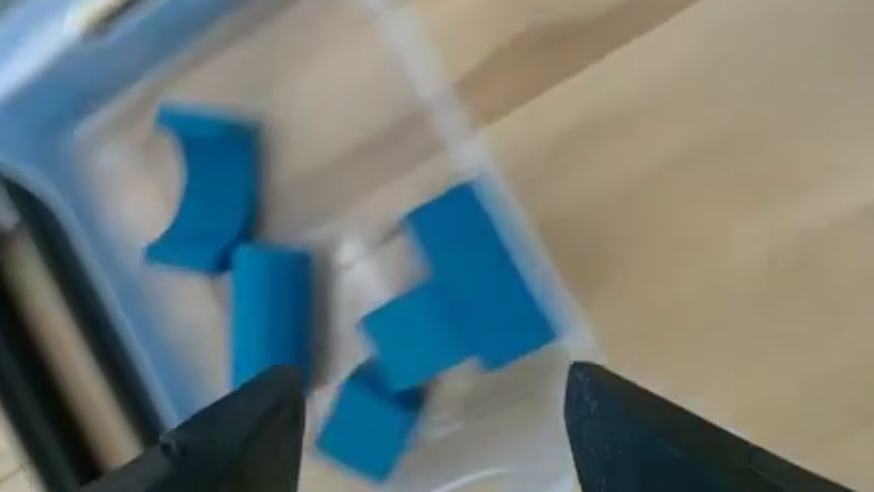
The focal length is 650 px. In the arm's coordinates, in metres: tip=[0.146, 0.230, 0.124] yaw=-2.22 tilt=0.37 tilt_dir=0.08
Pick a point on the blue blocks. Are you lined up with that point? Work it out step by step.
Blue blocks: at (452, 297)
Going straight down, the gripper lands at: (502, 316)
Error right in the picture ~ -0.017 m
Error up in the picture ~ 0.006 m
Picture right, in the arm's axes = (cos(yaw), sin(yaw)) = (cos(-2.22), sin(-2.22)) = (-0.605, -0.797)
Picture up, in the arm's axes = (-sin(yaw), cos(yaw)) = (0.797, -0.605)
Move = error right * picture right + error up * picture up = -0.017 * (-0.605, -0.797) + 0.006 * (0.797, -0.605) = (0.015, 0.010) m
Goal = tip + move = (0.146, 0.230) + (0.015, 0.010) = (0.161, 0.240) m
Distance to move = sqrt(0.015**2 + 0.010**2) = 0.018 m
Lined up (within 0.02 m)? 0.018 < 0.02, so yes
